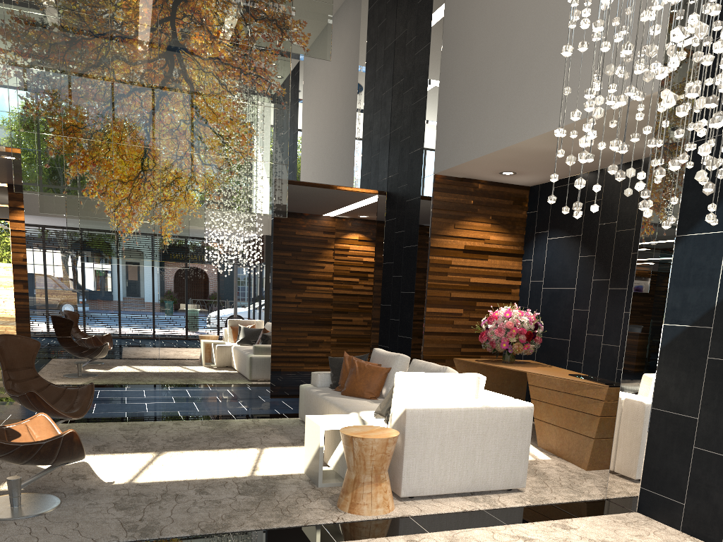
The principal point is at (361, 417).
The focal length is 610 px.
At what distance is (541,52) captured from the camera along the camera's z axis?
5.09 meters

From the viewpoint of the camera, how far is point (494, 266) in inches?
291

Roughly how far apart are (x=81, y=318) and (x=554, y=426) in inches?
215

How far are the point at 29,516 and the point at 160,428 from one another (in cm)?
251

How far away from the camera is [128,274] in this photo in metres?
7.25

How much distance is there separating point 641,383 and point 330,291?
25.3 ft

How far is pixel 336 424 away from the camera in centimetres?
442

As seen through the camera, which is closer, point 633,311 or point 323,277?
point 633,311

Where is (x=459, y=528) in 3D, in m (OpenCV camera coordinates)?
(0.61, 0.69, 3.79)

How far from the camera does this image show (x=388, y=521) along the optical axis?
3.84m

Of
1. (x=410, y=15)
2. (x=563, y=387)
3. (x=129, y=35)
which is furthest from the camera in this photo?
(x=410, y=15)

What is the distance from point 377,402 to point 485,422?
1568 millimetres

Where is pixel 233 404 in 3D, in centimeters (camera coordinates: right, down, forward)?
(-160, -16, 758)

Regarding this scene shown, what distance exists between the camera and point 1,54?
567cm

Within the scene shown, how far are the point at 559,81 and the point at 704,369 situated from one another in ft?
8.93

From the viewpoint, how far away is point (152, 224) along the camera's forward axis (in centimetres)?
640

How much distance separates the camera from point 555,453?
5.77 metres

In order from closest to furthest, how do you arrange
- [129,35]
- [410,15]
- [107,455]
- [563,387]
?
[107,455] < [563,387] < [129,35] < [410,15]

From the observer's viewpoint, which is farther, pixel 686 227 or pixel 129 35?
pixel 129 35

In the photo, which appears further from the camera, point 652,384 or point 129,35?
point 129,35

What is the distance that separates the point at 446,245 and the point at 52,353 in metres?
4.78

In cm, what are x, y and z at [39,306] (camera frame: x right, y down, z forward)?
(-369, -127, 699)

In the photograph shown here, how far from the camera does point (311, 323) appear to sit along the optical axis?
11.2 metres
